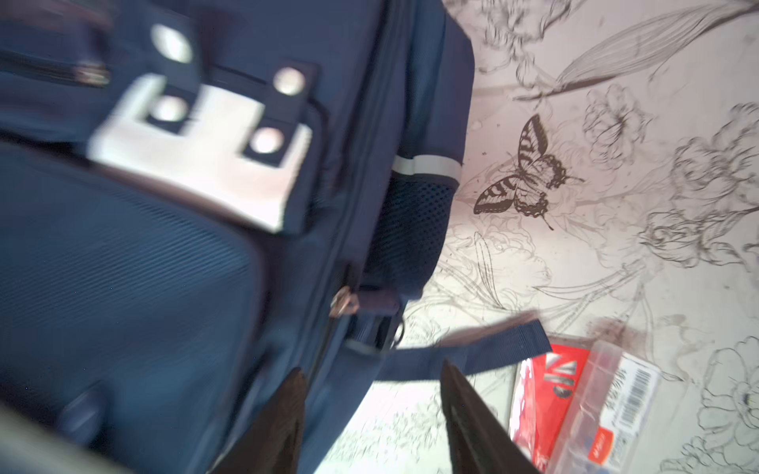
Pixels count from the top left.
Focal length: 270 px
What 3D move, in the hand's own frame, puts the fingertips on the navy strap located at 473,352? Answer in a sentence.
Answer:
Measured from the fingertips in the gripper frame, the navy strap located at 473,352 lies 8.0 centimetres right, 8.8 centimetres down and 9.0 centimetres forward.
